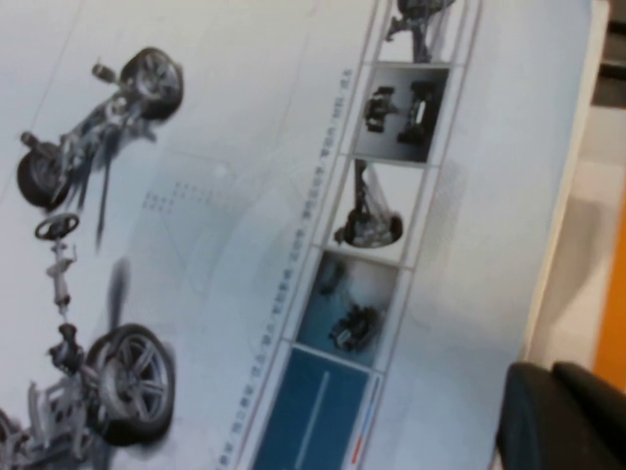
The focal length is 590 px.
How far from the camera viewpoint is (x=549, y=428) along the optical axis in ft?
0.296

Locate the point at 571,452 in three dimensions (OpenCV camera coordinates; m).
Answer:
(0.036, 0.029, 0.084)

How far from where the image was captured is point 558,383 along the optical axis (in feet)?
0.343

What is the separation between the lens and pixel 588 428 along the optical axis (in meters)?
0.090

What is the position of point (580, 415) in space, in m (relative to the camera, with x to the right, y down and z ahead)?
(0.042, 0.026, 0.094)

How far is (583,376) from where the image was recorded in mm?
107

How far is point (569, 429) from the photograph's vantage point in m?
0.089

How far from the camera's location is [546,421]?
0.092 metres

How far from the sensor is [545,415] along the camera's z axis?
0.094 metres

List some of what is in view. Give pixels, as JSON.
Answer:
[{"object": "orange-bordered book", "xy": [615, 323]}]

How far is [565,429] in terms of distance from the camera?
8.9 cm
